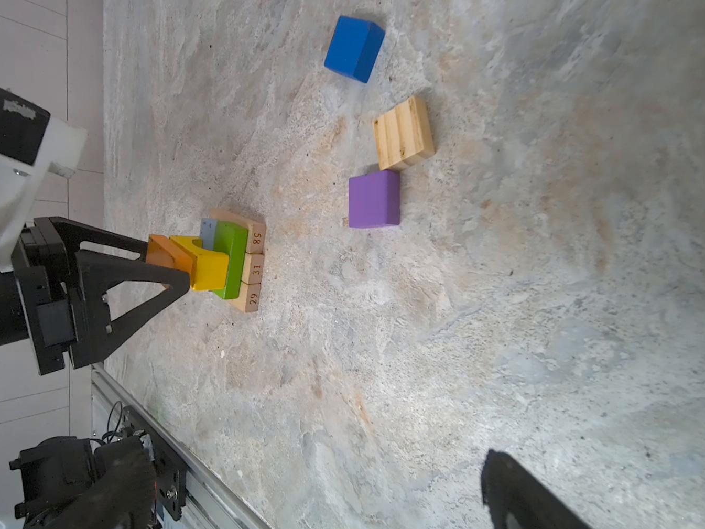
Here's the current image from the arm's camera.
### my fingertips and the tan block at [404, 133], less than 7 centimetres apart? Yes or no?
no

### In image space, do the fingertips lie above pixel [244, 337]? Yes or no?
No.

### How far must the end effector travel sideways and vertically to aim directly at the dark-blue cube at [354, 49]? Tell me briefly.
2.8 centimetres to the right and 10.5 centimetres up, roughly.

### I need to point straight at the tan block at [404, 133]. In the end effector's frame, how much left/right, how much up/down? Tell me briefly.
Shift 5.3 centimetres to the right and 6.3 centimetres up.

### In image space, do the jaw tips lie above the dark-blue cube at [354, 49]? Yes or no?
No.

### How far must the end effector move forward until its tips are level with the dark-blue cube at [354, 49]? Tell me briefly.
It's 19.6 centimetres.

